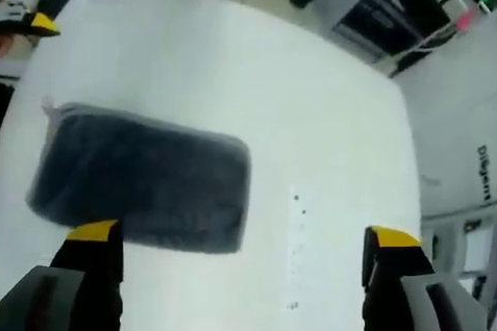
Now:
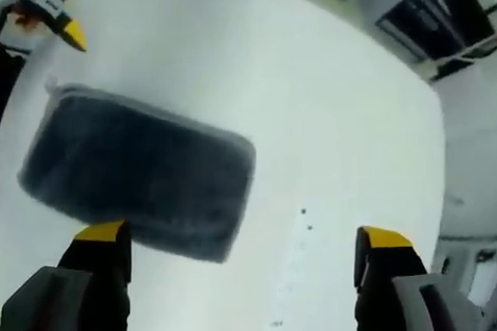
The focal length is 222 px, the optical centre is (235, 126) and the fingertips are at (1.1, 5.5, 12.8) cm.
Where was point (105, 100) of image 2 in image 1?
[106, 115]
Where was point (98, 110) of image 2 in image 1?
[100, 126]
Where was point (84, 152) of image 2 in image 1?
[93, 166]
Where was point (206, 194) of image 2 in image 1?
[211, 192]
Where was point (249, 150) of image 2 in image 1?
[244, 150]
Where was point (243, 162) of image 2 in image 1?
[240, 161]
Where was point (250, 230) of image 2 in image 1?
[255, 220]
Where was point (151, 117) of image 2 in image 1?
[150, 127]
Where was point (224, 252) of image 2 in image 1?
[236, 241]
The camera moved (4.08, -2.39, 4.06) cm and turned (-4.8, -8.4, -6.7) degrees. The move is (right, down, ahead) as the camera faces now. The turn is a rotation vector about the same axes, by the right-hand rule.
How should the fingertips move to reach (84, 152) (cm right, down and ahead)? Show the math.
Match in image 1: (93, 166)
Lens distortion: too large to triangulate
Estimated depth ≈ 24.6 cm
Right of the camera ≈ -20.3 cm
Down from the camera ≈ 3.4 cm
Offset = (right, down, depth) − fingertips = (-20.3, 3.4, 24.6) − (1.1, 5.5, 12.8) = (-21.4, -2.1, 11.8) cm
Between the fingers? no
